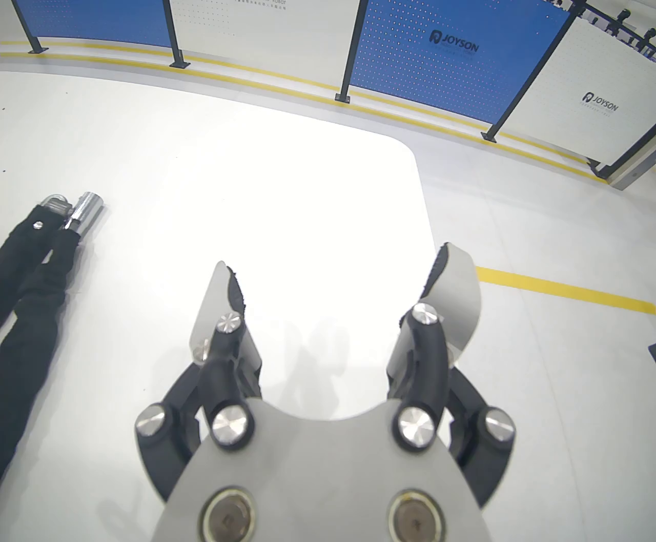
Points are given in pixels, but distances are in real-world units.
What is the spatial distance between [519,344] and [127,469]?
1.405 metres

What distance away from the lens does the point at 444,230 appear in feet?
4.706

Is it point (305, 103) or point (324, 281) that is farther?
point (305, 103)

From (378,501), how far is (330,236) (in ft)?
0.804

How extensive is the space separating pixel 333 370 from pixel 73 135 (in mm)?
432

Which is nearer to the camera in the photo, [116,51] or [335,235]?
[335,235]

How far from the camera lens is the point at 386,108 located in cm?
217.1

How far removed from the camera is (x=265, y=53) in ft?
6.459

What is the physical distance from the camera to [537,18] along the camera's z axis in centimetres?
147.3

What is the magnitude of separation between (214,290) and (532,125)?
3.003 metres

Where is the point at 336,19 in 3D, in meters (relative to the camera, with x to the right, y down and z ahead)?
(0.073, -1.780, 1.712)

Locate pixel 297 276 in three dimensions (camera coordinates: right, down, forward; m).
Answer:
(-0.028, 0.015, 0.244)

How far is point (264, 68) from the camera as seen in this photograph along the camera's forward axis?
81.94 inches

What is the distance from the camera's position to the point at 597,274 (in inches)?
56.85

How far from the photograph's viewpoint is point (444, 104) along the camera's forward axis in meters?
2.116

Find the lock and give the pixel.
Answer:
(31,288)

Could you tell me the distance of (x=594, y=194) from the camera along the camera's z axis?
2.010 meters

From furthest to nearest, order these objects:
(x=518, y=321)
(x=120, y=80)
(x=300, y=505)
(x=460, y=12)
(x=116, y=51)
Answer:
(x=116, y=51)
(x=120, y=80)
(x=460, y=12)
(x=518, y=321)
(x=300, y=505)
